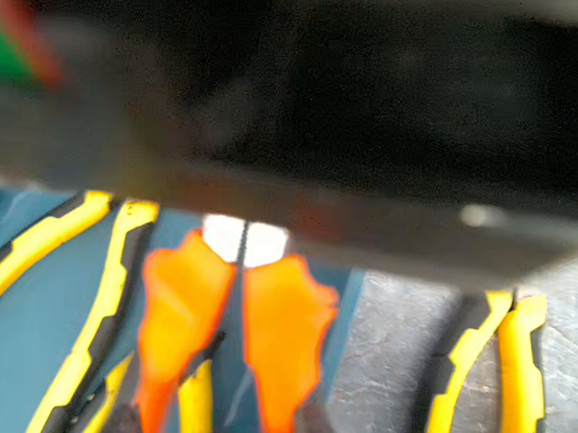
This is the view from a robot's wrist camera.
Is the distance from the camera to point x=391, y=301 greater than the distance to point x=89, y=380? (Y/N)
Y
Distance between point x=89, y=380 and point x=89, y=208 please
7.1 centimeters
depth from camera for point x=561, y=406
25.7 centimeters
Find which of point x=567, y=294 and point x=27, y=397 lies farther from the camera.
Point x=567, y=294
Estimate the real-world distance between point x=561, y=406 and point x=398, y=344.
8.3 centimeters
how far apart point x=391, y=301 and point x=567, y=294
10.2 centimeters
